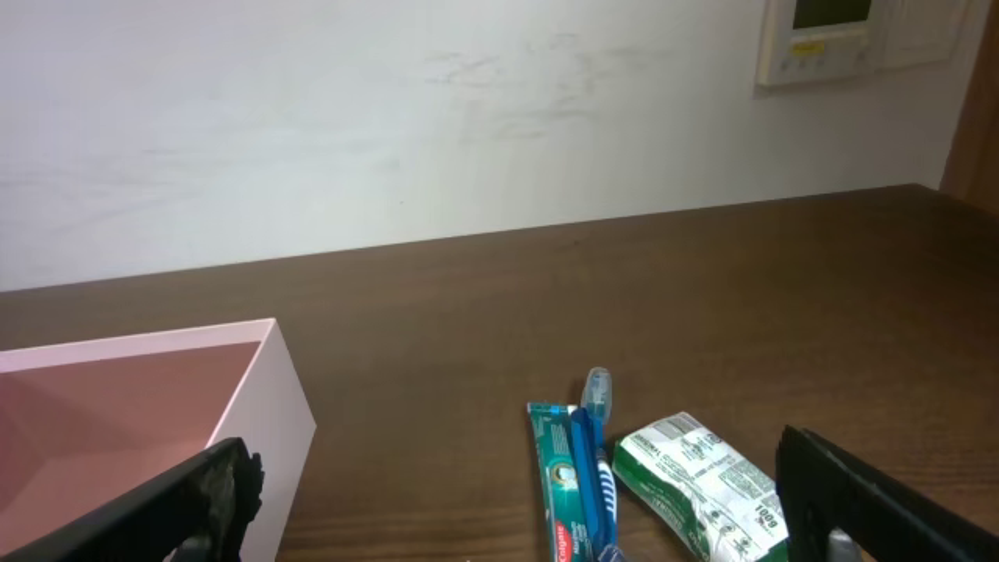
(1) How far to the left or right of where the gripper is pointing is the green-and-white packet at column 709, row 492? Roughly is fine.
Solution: right: 10 centimeters
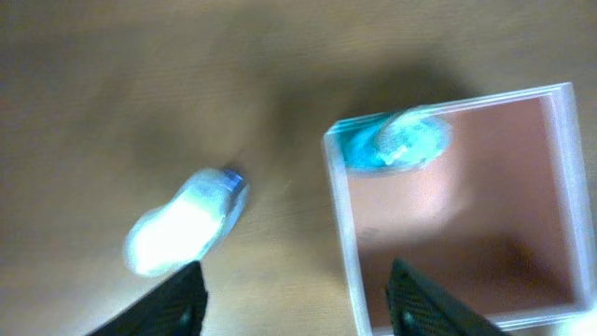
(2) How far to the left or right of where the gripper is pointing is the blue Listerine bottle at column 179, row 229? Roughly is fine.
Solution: left: 8 centimeters
